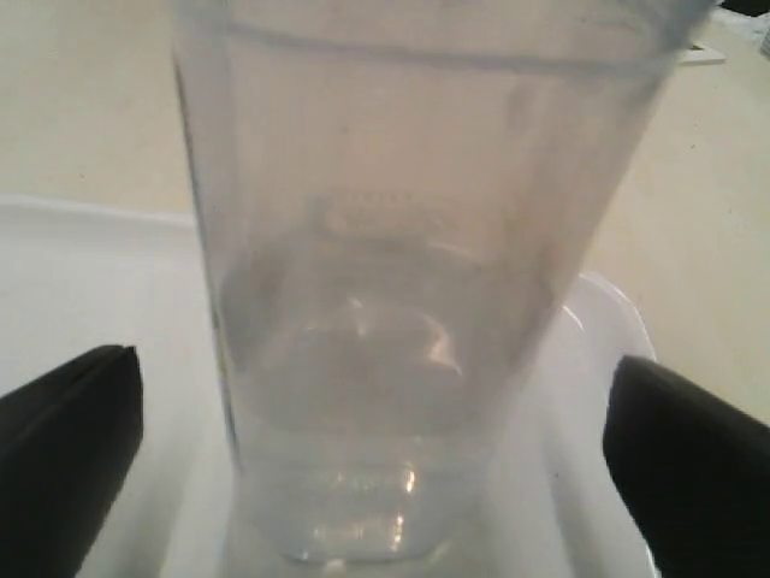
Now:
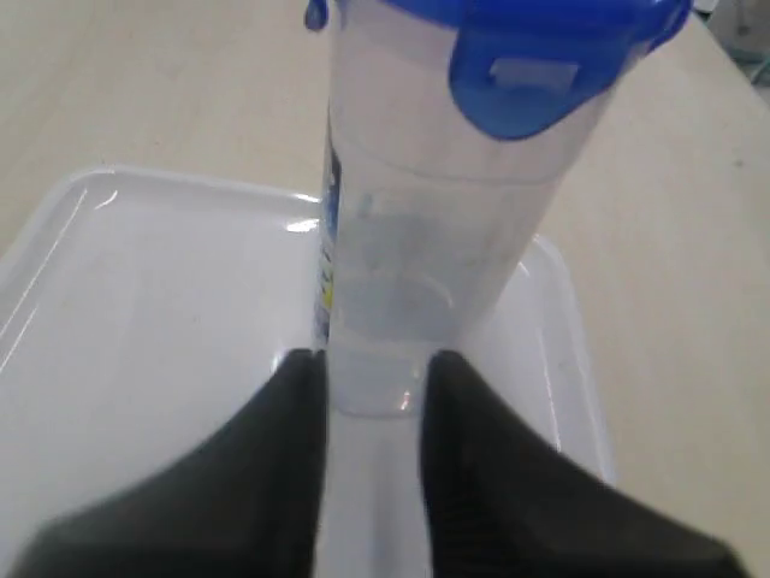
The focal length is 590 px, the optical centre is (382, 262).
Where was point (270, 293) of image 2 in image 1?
[188, 351]
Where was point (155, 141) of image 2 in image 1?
[74, 159]
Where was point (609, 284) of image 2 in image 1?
[703, 329]
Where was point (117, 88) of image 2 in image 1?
[43, 104]
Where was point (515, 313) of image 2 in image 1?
[565, 375]
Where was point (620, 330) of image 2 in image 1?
[732, 398]
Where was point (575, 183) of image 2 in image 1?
[635, 197]
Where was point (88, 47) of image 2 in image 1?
[22, 64]
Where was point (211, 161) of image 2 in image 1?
[142, 181]
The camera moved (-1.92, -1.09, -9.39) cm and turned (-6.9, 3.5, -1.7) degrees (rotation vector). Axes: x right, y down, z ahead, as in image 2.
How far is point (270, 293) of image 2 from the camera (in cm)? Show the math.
Match in image 1: (188, 351)
Lens distortion: small
With the camera's turn undone = (188, 351) rotated by (6.9, -3.5, 1.7) degrees = (148, 274)
Shift in x = 148 − 270 = -122 px
Pixels from centre = 148 − 382 = -234 px
Depth = (focal length × move right − pixels from centre × move ahead) / shift = (590 × (-1.92) − (-234) × (-9.39)) / (-122) = (-1132.8 − 2197.26) / (-122) = -3330.06 / (-122) = 27.3 cm
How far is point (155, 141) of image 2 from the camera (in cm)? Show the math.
Match in image 1: (74, 159)
Lens distortion: small
With the camera's turn undone = (74, 159) rotated by (6.9, -3.5, 1.7) degrees = (21, 68)
Shift in x = 21 − 155 = -134 px
Pixels from centre = 21 − 382 = -361 px
Depth = (focal length × move right − pixels from centre × move ahead) / shift = (590 × (-1.92) − (-361) × (-9.39)) / (-134) = (-1132.8 − 3389.79) / (-134) = -4522.59 / (-134) = 33.8 cm
